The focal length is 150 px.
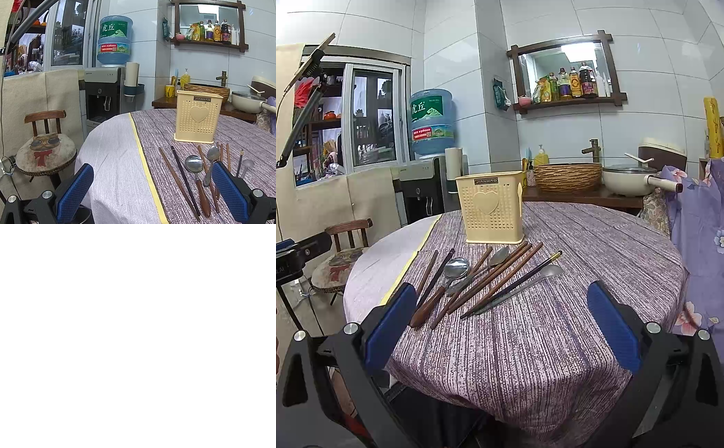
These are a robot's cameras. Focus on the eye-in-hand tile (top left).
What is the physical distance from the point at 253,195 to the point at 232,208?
17 millimetres

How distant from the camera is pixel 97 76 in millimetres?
992

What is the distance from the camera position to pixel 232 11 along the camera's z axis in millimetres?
969

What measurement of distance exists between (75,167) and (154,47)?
99.5cm

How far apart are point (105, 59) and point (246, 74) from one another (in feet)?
4.101

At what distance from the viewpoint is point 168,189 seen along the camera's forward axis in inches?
9.58

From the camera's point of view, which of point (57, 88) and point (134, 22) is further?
point (134, 22)

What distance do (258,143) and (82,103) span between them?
114.7 centimetres

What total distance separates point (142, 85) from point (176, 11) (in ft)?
3.016

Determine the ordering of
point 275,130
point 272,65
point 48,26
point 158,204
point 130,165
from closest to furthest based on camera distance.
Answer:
point 158,204 → point 130,165 → point 275,130 → point 48,26 → point 272,65

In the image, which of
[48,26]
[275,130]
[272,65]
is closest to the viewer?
[275,130]

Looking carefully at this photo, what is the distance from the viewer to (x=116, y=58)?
1009 mm

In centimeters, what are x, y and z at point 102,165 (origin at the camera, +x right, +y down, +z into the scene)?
(-8.4, 12.1, 31.8)

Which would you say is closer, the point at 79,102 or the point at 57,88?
the point at 57,88

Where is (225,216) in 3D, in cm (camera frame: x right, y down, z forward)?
(13.6, 16.8, 15.8)

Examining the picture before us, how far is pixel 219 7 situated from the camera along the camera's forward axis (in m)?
1.018

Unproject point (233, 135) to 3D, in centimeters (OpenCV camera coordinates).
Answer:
(36.5, 8.7, 47.3)

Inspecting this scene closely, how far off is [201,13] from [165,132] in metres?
1.336

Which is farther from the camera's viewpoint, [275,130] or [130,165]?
[275,130]

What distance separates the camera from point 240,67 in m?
1.088

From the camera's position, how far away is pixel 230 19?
3.310ft

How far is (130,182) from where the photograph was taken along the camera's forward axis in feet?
0.870

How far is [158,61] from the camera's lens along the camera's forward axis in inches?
43.76
